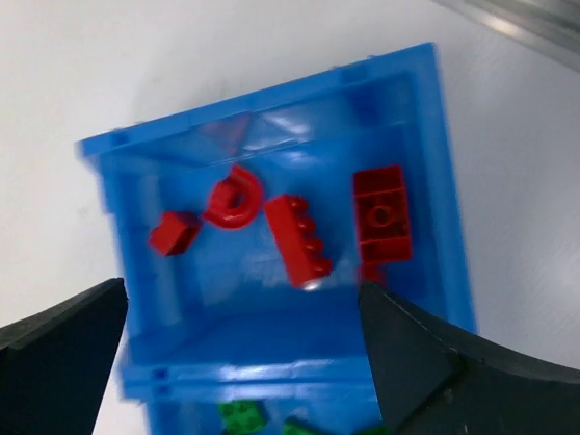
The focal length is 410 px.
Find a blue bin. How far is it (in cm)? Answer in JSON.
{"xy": [220, 329], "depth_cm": 30.3}
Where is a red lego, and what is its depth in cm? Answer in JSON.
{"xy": [299, 246], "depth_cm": 28.3}
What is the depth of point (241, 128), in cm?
23.9
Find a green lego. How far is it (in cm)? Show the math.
Pixel: (243, 417)
Edge pixels: (224, 421), (262, 413)
Size in the image = sqrt((262 - 224)^2 + (421 - 413)^2) = 39 px
Actual size: about 3.3 cm
Distance from the camera = focal length * actual size / size in the image = 410 * 3.3 / 39 = 34.7 cm
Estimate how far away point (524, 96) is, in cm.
26.4
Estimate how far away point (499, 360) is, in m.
0.077
